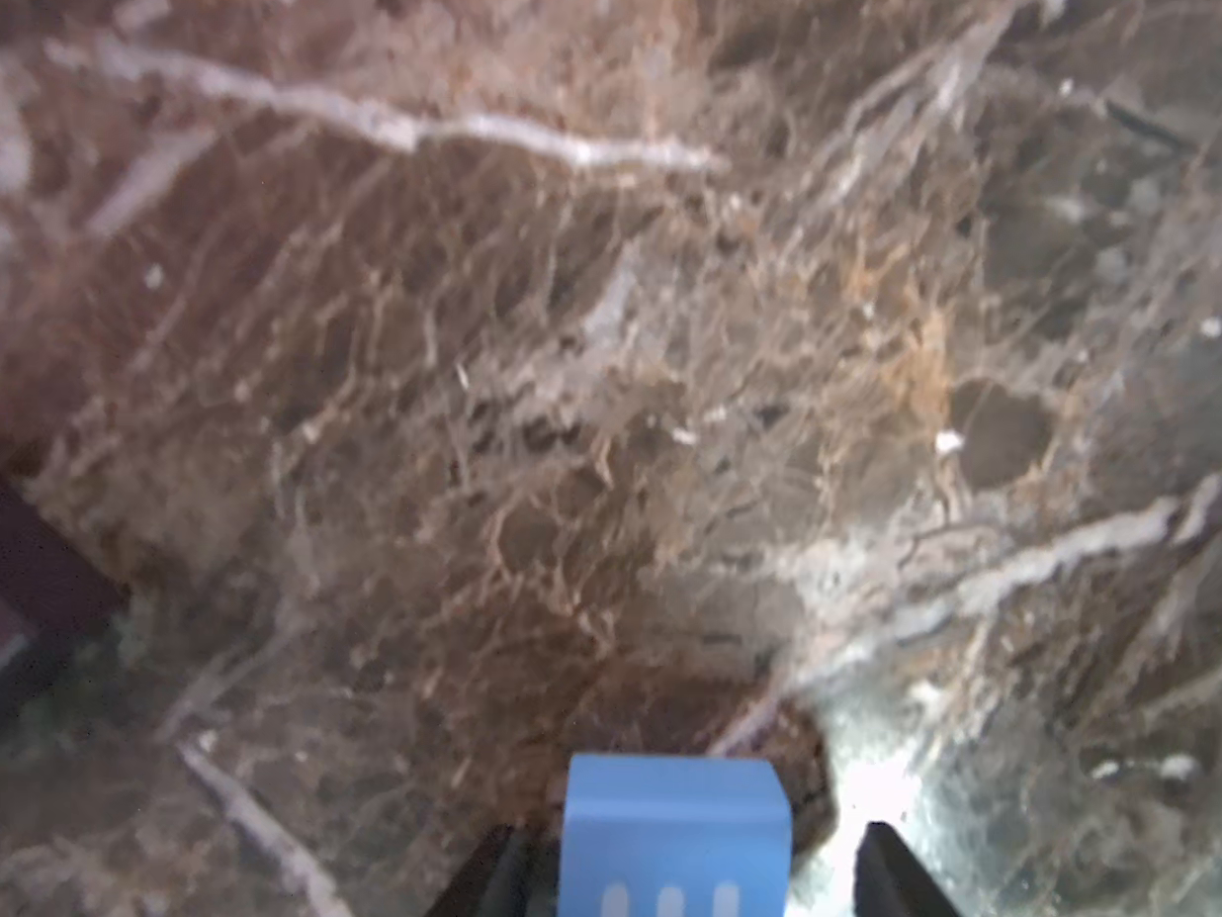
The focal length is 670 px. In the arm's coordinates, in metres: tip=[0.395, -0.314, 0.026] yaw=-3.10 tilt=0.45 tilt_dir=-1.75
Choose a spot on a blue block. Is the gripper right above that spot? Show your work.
Blue block: at (674, 864)
Going straight down, the gripper lands at: (688, 859)
Gap right in the image ≈ -0.003 m
Gap up in the image ≈ 0.005 m
Image right, in the arm's axes = (cos(yaw), sin(yaw)) = (cos(-3.10), sin(-3.10)) = (-0.999, -0.042)
Image up, in the arm's axes = (-sin(yaw), cos(yaw)) = (0.042, -0.999)
Move = gap right × image right + gap up × image up = -0.003 × (-0.999, -0.042) + 0.005 × (0.042, -0.999) = (0.003, -0.005) m
New position = tip + move = (0.395, -0.314) + (0.003, -0.005) = (0.398, -0.319) m
Distance to move = √(0.003² + (-0.005)²) = 0.006 m
Lined up (within 0.02 m)? 0.006 < 0.02, so yes
